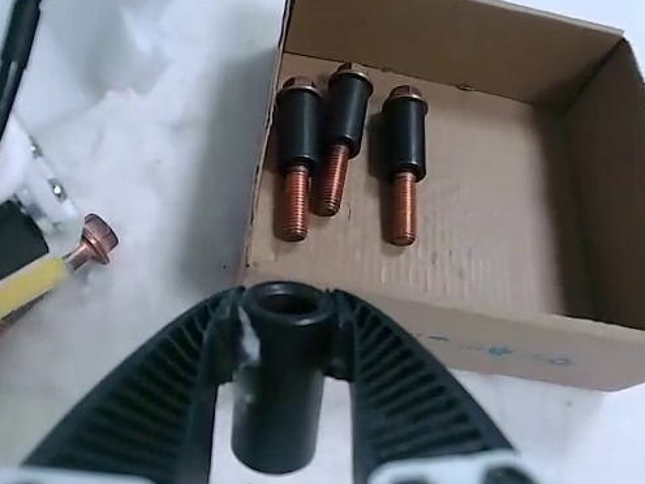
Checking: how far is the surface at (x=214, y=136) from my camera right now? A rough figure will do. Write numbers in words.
twenty-five centimetres
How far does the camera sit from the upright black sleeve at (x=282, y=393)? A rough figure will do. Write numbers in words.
twelve centimetres
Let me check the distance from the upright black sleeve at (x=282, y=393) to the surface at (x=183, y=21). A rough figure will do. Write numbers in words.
twenty-two centimetres
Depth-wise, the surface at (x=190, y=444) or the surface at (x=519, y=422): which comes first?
the surface at (x=190, y=444)
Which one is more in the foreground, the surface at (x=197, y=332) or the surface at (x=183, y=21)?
the surface at (x=197, y=332)
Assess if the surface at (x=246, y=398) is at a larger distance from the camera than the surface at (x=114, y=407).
yep
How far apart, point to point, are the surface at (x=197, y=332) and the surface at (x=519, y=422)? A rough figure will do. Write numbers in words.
fifteen centimetres
